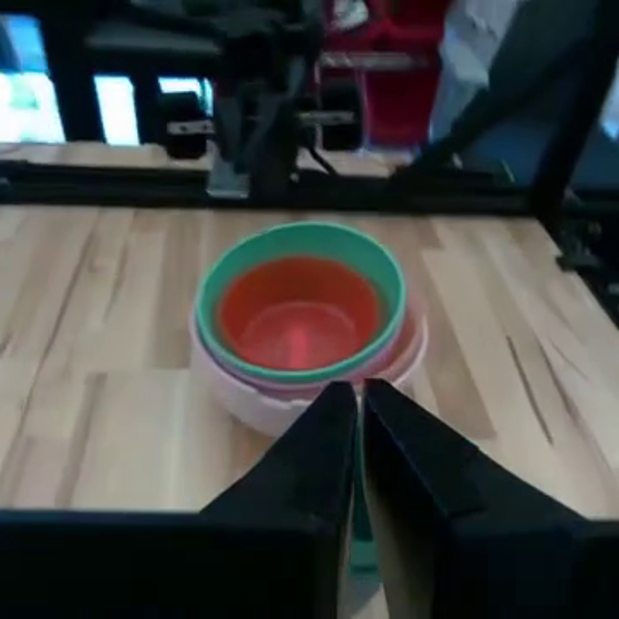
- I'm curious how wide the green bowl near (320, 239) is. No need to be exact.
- roughly 0.15m
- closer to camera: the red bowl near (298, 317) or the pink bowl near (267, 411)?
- the pink bowl
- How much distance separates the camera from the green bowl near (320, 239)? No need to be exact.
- roughly 0.45m
